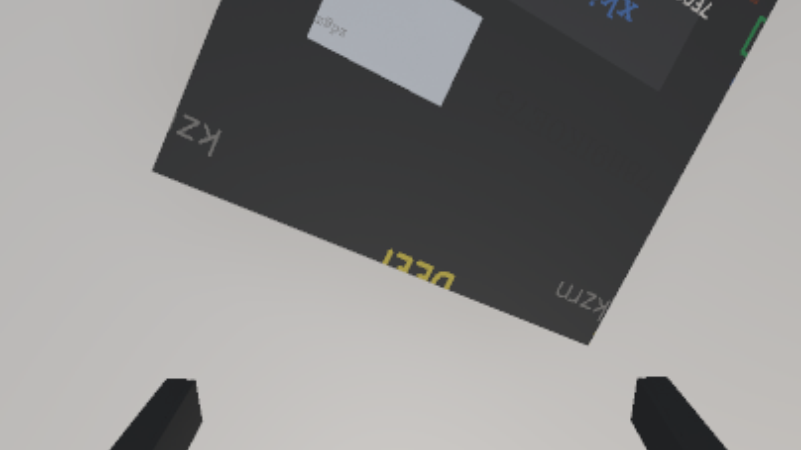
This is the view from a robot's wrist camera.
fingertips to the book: 3.3 in
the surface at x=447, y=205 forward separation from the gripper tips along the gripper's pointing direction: 1.7 in
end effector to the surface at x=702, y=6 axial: 2.6 in
